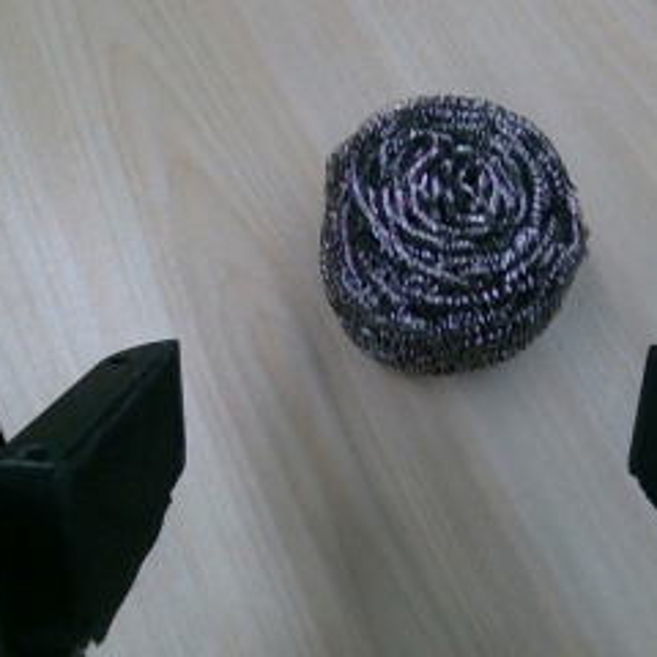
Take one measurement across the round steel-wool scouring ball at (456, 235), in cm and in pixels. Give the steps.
Physical size ≈ 5.7 cm
Edges: (321, 235), (587, 235)
Apparent size = 587 - 321 = 266 px
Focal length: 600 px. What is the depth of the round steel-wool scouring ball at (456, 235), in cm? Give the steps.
Depth = focal length × physical size / apparent size = 600 × 5.7 / 266 = 12.9 cm
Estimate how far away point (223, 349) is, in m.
0.156
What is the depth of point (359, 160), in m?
0.128
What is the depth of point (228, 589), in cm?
14.2
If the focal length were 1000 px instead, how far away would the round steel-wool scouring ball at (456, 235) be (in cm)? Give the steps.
Depth = focal length × physical size / apparent size = 1000 × 5.7 / 266 = 21.4 cm
